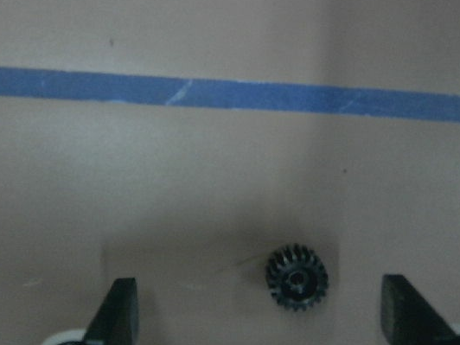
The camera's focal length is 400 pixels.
Q1. With respect to the gripper, is the small black toothed bearing gear at pixel [297, 278] located on the left or on the right?
A1. right

Q2. Depth of the small black toothed bearing gear at pixel [297, 278] from the viewer (centimetres)? Number only.
A2. 14.7

